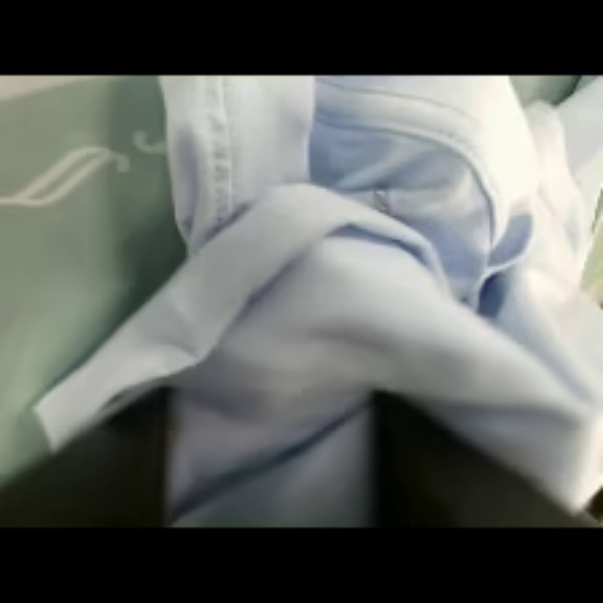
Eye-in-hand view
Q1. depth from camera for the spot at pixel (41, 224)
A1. approx. 14.4 centimetres

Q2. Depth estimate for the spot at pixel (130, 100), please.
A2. approx. 14.7 centimetres

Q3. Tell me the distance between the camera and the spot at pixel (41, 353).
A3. approx. 15.8 centimetres

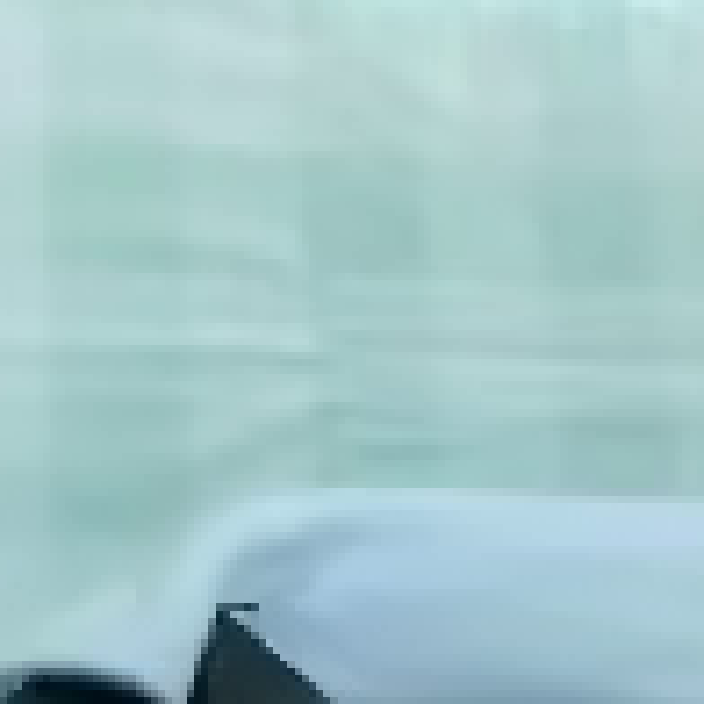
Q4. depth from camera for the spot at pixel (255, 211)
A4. approx. 49.8 centimetres

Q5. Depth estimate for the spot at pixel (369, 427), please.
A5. approx. 49.1 centimetres

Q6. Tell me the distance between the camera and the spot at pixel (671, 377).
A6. approx. 53.9 centimetres

